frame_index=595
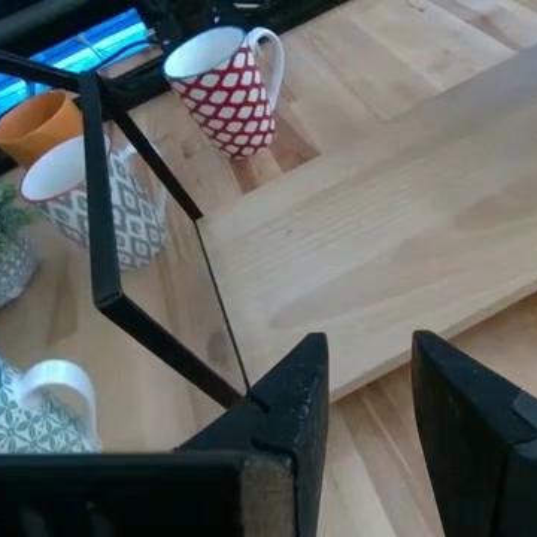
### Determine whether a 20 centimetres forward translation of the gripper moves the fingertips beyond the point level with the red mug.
No

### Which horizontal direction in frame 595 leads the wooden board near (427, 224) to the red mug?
Left

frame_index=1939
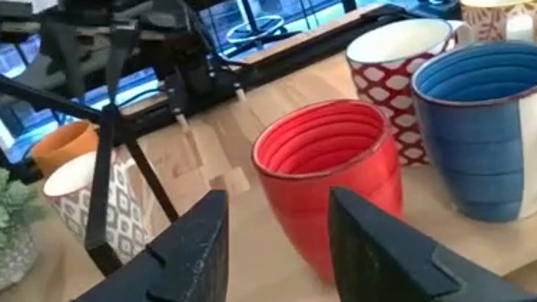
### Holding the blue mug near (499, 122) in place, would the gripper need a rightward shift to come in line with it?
Yes

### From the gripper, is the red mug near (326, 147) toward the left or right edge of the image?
Right

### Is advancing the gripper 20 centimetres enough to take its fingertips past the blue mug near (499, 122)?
Yes

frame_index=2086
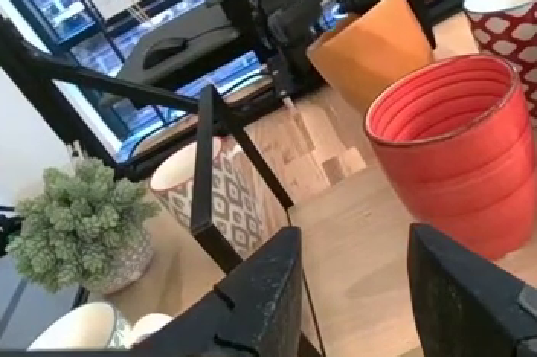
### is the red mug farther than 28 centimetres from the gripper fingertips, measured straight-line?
No

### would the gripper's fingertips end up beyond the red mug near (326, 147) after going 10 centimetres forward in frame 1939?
No

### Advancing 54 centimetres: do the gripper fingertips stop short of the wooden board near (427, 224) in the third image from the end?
No

